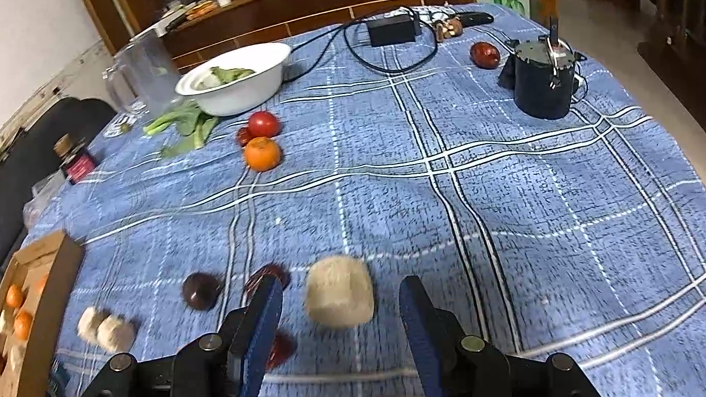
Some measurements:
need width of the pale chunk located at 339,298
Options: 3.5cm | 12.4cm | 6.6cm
3.5cm
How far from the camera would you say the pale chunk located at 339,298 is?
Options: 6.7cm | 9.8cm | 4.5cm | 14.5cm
14.5cm
